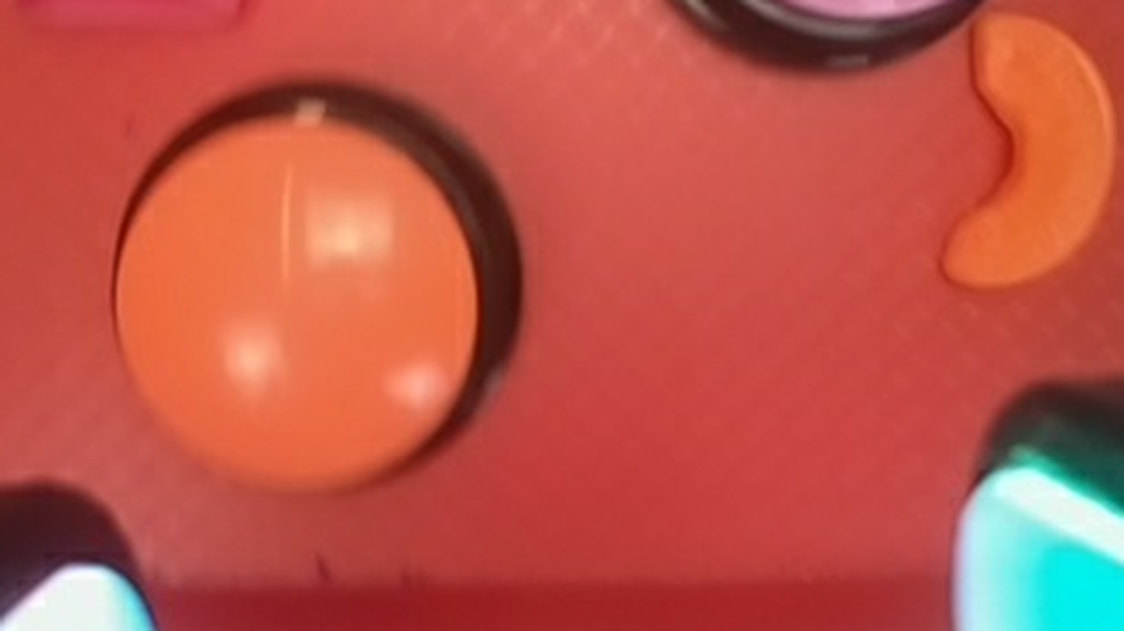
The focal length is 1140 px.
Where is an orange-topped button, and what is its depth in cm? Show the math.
Pixel: (320, 269)
Edges: (316, 90), (316, 488)
Size in the image = 488 - 90 = 398 px
Physical size ≈ 7.8 cm
Depth = focal length * physical size / size in the image = 1140 * 7.8 / 398 = 22.3 cm
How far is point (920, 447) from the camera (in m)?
0.26
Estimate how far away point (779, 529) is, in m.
0.26
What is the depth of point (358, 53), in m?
0.25
